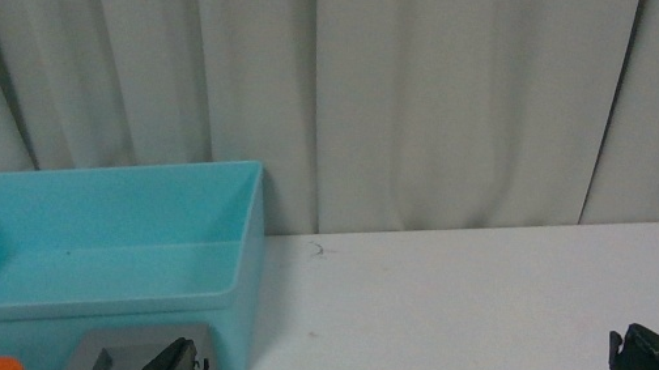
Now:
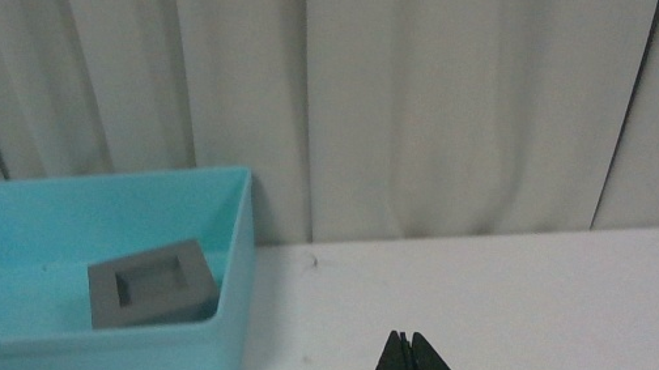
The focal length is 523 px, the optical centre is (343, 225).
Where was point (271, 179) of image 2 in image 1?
[281, 173]
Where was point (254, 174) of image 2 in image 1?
[265, 168]
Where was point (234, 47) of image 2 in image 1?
[250, 50]
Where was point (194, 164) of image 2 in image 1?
[210, 159]
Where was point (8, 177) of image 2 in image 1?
[39, 167]
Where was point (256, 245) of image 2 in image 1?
[267, 234]
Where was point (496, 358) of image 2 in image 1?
[485, 336]
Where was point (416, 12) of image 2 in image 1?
[416, 20]
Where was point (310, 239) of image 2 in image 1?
[316, 230]
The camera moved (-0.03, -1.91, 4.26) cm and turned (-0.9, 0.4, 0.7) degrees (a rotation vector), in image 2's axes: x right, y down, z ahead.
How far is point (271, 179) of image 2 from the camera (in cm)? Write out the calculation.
Match in image 1: (281, 173)
Lens distortion: small
With the camera's turn undone = (281, 173) rotated by (0.9, -0.4, -0.7) degrees = (277, 165)
Disparity in y = 165 - 179 = -14 px
Pixels from centre = 165 - 225 = -60 px
Depth = (focal length * move down - pixels from centre * move ahead) / disparity = (523 * (-1.91) - (-60) * 4.26) / (-14) = (-998.93 - (-255.6)) / (-14) = -743.33 / (-14) = 53.1 cm
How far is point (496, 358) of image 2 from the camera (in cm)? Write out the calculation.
Match in image 1: (485, 336)
Lens distortion: small
With the camera's turn undone = (485, 336) rotated by (0.9, -0.4, -0.7) degrees = (482, 326)
Disparity in y = 326 - 358 = -32 px
Pixels from centre = 326 - 225 = 101 px
Depth = (focal length * move down - pixels from centre * move ahead) / disparity = (523 * (-1.91) - 101 * 4.26) / (-32) = (-998.93 - 430.26) / (-32) = -1429.19 / (-32) = 44.7 cm
